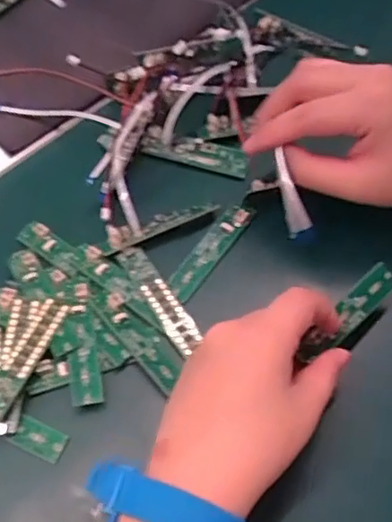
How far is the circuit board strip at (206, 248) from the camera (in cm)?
39.8
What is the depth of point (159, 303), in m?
0.380
